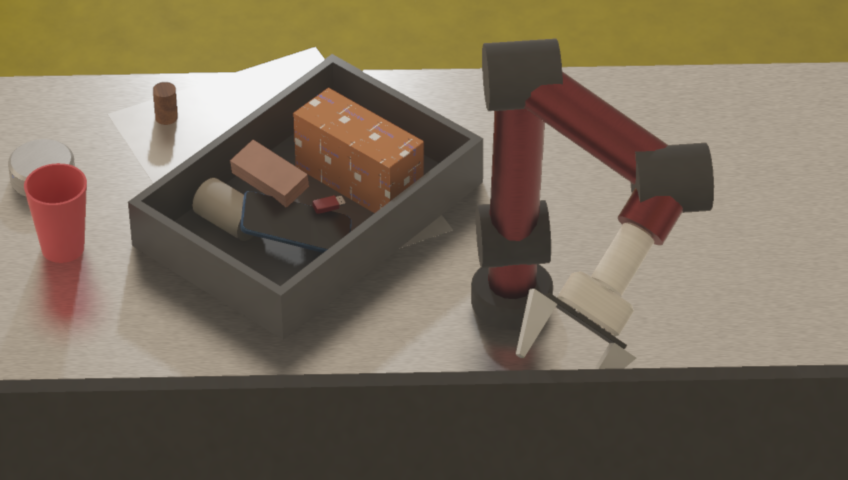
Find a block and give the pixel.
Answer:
[269,173]

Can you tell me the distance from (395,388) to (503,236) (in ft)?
1.316

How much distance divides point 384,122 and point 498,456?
25.23 inches

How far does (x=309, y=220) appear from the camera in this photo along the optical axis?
386.1 centimetres

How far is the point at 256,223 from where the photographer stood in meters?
3.829

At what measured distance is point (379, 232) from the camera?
382.1 cm

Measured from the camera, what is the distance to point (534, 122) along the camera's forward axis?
351.8cm

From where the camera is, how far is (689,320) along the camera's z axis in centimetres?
378.0

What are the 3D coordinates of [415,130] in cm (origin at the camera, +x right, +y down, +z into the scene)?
(-1.1, -14.2, 398.8)

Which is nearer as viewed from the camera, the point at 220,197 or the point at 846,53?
the point at 220,197

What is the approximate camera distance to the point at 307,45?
5.206 meters

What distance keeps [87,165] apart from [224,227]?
239 mm

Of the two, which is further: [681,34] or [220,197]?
[681,34]

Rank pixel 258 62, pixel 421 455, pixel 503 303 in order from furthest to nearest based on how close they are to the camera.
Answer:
pixel 258 62, pixel 503 303, pixel 421 455

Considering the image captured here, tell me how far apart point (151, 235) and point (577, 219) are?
21.31 inches

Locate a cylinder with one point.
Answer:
(220, 206)

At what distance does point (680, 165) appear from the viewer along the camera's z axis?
3.424 meters

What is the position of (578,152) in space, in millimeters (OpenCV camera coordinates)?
(201, -114, 4010)

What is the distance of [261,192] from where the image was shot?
12.965 feet
